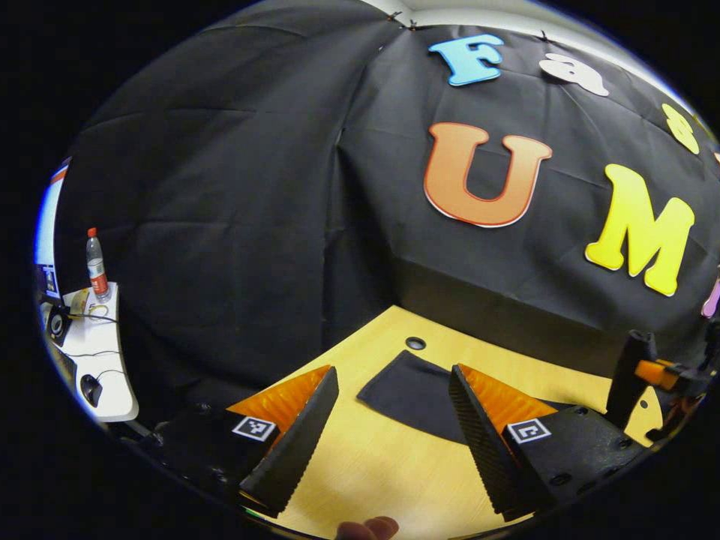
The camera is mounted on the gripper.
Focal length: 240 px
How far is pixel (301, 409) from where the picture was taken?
About 9.2 cm.
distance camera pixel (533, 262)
About 46.1 cm.
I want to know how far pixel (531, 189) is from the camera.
About 43.1 cm.
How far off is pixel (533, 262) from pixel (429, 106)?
About 58.3 cm.
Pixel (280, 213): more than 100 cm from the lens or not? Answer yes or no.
No.
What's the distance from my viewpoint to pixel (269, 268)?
About 65.7 cm.
